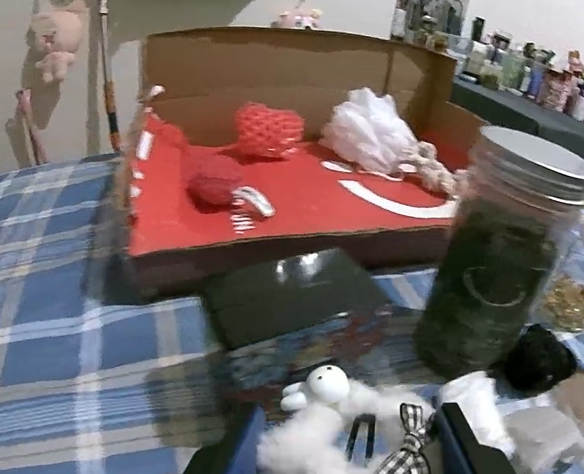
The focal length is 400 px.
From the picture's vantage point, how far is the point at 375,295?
0.488 feet

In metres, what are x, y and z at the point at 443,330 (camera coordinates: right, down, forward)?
(0.076, 0.046, 0.187)

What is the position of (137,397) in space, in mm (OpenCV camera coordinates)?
(-77, 73, 171)

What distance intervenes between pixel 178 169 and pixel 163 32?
16.4 centimetres

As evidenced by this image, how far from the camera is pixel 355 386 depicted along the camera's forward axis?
116mm

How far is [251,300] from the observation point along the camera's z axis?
14.1 centimetres

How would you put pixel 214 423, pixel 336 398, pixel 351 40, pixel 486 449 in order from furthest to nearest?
pixel 351 40, pixel 214 423, pixel 336 398, pixel 486 449

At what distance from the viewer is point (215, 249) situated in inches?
8.50

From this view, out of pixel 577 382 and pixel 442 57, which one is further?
pixel 442 57

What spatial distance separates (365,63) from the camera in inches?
17.46

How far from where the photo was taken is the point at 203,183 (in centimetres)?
30.8

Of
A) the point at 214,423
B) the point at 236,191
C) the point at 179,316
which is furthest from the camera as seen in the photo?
the point at 236,191

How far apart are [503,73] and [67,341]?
1.58m

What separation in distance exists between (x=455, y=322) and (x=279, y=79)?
0.35 meters

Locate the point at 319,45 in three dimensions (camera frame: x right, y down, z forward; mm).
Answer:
(24, -221, 419)

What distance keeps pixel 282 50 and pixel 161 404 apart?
0.38 meters

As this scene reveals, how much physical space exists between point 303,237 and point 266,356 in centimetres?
10.5

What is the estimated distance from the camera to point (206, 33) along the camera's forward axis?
381 mm

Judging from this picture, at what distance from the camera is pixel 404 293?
0.820 ft

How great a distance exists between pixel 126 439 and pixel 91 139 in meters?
1.29

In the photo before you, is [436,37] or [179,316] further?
[436,37]

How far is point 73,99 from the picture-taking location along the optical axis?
111.8 cm

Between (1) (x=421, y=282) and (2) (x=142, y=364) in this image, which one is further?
(1) (x=421, y=282)
